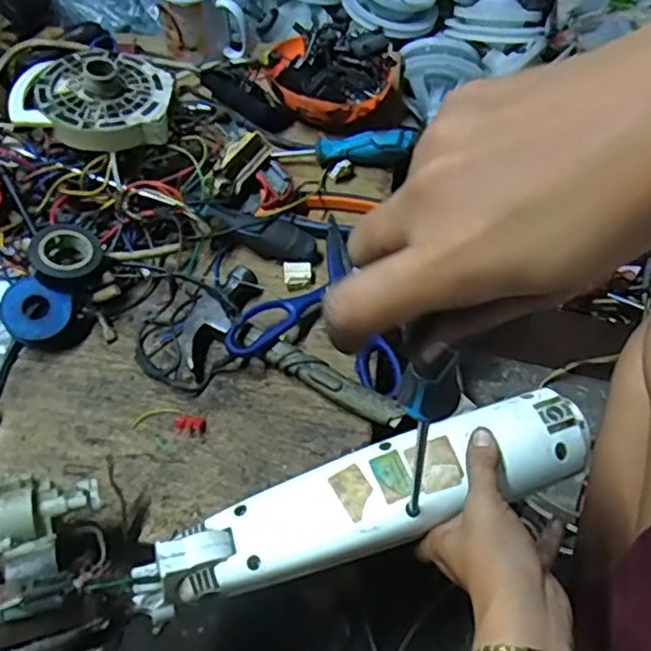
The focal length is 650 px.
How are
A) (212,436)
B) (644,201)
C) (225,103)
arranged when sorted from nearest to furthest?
(644,201), (212,436), (225,103)

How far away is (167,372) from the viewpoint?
0.550 m

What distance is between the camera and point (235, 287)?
22.67 inches

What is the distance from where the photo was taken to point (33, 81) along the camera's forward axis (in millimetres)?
607

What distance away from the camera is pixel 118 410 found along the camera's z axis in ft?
1.746

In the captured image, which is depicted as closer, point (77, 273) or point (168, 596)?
point (168, 596)

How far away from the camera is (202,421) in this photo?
0.522 metres

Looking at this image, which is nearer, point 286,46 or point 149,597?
point 149,597

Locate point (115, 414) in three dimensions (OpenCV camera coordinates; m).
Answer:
(-0.168, 0.071, 0.529)

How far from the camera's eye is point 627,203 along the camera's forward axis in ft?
0.595

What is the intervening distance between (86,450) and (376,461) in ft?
0.758

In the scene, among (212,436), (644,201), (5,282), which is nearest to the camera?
(644,201)

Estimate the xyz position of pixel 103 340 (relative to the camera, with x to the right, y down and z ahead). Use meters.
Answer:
(-0.194, 0.012, 0.574)

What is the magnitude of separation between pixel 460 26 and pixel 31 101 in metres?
0.584

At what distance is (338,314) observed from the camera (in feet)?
0.675

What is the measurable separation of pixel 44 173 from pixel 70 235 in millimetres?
90

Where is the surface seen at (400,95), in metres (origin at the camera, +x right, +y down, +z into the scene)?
(0.112, -0.343, 0.946)

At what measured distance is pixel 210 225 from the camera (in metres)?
0.596

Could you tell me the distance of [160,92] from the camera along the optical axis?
2.027ft

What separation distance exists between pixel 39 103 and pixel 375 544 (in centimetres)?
48.5

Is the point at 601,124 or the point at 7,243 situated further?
the point at 7,243

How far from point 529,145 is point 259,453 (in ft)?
1.227

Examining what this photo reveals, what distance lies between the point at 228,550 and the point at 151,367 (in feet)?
0.604
